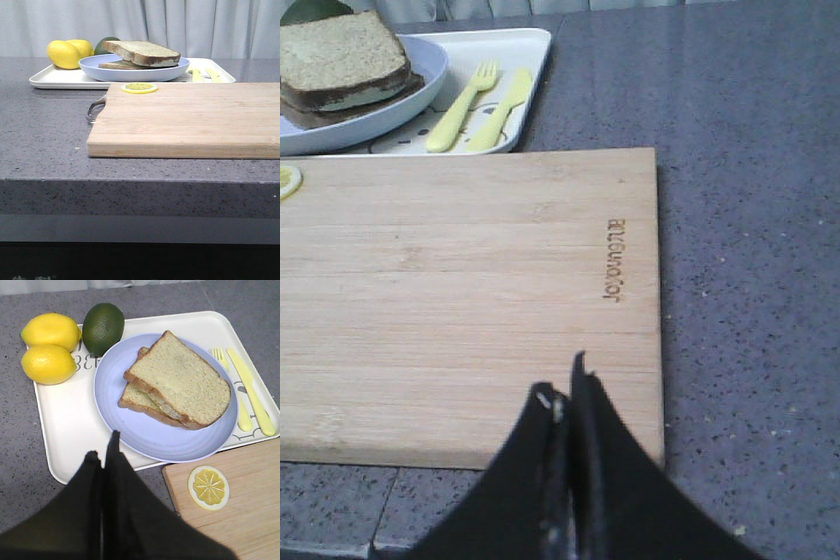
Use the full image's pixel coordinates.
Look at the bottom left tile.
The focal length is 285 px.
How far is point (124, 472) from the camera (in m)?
0.098
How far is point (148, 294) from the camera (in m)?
0.570
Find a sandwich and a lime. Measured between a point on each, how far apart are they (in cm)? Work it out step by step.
Sandwich: pixel (175, 387), depth: about 40.3 cm
Lime: pixel (103, 327), depth: about 43.5 cm
Gap across the image: about 13.9 cm
Depth gap = 43.5 - 40.3 = 3.2 cm
Distance = sqrt(gap across the image^2 + depth gap^2) = sqrt(13.9^2 + 3.2^2) = 14.3 cm
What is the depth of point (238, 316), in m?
0.580
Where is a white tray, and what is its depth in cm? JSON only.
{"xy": [66, 425], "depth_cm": 41.8}
